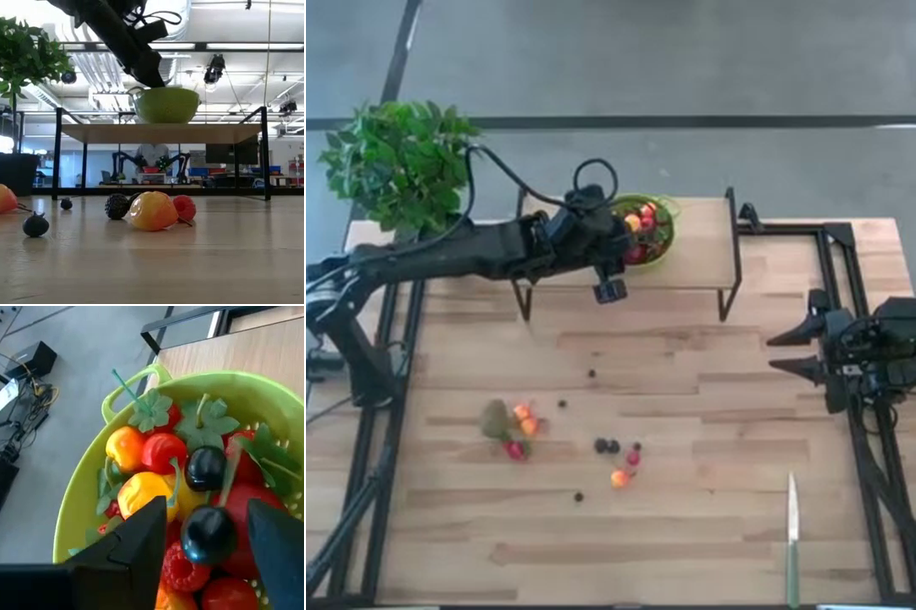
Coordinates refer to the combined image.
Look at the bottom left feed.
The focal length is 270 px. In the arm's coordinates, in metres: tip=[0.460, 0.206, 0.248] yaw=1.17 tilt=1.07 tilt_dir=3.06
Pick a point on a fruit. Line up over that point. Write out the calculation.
Fruit: at (188, 500)
Where the gripper would land: (209, 510)
Error right in the image ≈ -0.021 m
Error up in the image ≈ 0.021 m
Image right, in the arm's axes = (cos(yaw), sin(yaw)) = (cos(1.17), sin(1.17)) = (0.390, 0.921)
Image up, in the arm's axes = (-sin(yaw), cos(yaw)) = (-0.921, 0.390)
Move = error right · image right + error up · image up = -0.021 · (0.390, 0.921) + 0.021 · (-0.921, 0.390) = (-0.028, -0.011) m
Target = tip + move = (0.460, 0.206) + (-0.028, -0.011) = (0.432, 0.195) m
Length of the move = √((-0.028)² + (-0.011)²) = 0.030 m
Already lined up (within 0.02 m)? 0.030 ≥ 0.02, so no
